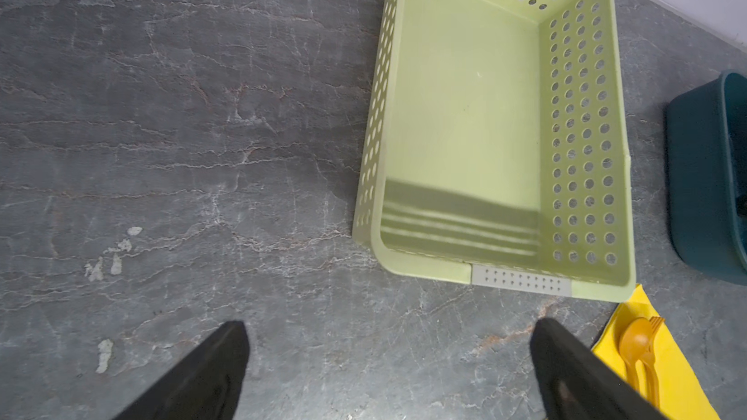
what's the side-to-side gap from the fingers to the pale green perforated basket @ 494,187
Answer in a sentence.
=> The sideways correction needed to align the end effector with the pale green perforated basket @ 494,187 is 11.2 cm right.
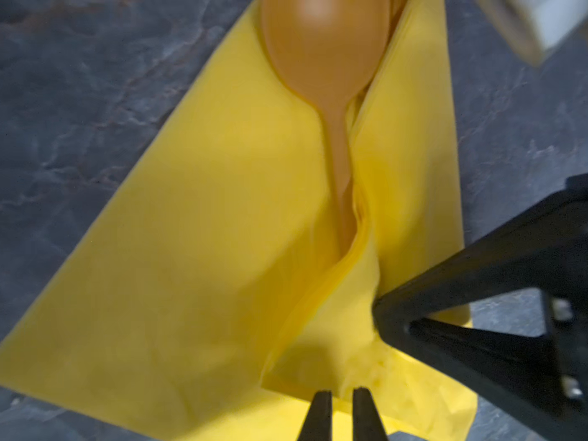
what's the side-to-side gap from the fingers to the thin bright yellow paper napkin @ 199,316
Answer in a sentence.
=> The sideways correction needed to align the end effector with the thin bright yellow paper napkin @ 199,316 is 4.9 cm left.
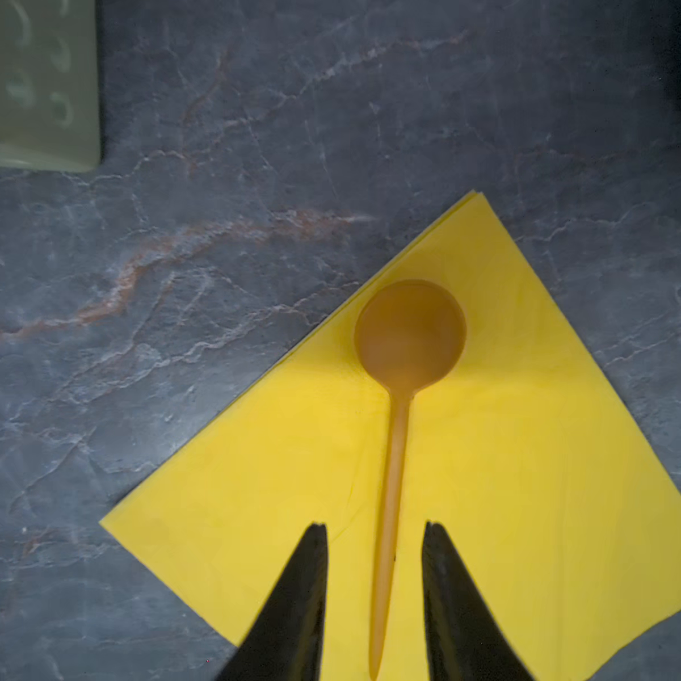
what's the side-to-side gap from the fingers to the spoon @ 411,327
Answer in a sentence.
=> The sideways correction needed to align the end effector with the spoon @ 411,327 is 1.6 cm right.
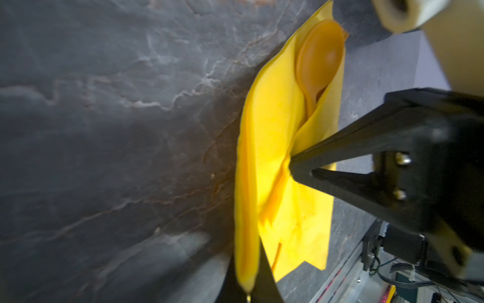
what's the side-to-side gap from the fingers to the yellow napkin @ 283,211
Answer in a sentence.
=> The sideways correction needed to align the end effector with the yellow napkin @ 283,211 is 3.0 cm right.
